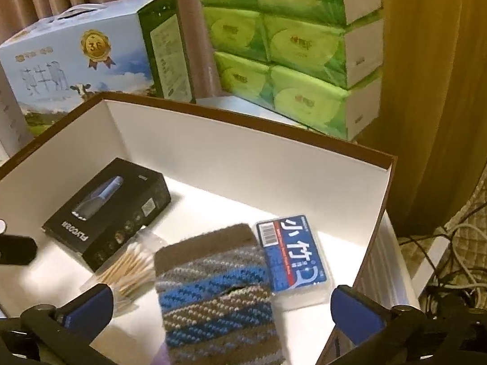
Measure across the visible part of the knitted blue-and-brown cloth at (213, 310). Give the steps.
Real size ~ 8.4 cm
Endpoints: (163, 321), (270, 299)
Size in the image = sqrt((270 - 163)**2 + (321 - 299)**2) = 109 px
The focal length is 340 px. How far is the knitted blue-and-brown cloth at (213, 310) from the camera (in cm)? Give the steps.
Distance = focal length * real size / size in the image = 340 * 8.4 / 109 = 26.2 cm
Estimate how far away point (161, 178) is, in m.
0.364
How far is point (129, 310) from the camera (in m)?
0.298
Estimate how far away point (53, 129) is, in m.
0.338
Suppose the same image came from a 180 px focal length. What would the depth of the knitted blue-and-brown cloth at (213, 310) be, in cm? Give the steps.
Distance = focal length * real size / size in the image = 180 * 8.4 / 109 = 13.9 cm
